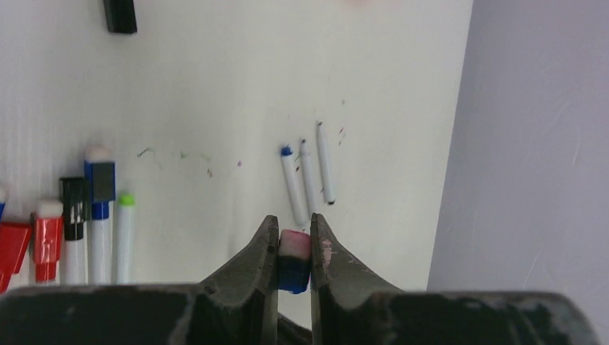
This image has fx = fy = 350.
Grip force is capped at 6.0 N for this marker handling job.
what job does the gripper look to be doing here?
It seems to be picking up or sorting markers or their parts on a table.
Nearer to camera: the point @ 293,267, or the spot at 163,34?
The point @ 293,267 is nearer.
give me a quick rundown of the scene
A dark gripper reaches in from the bottom over a pale work surface, with a small dark blue and reddish item at its fingertips. Marker-like items lie in a row on the left, and some slim white pens lie near the middle. There are a few small dark marks on the surface and a plain grey area beyond its right edge.
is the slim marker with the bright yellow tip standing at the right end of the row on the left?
It's there, but the tip is green.
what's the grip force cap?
6.0 N
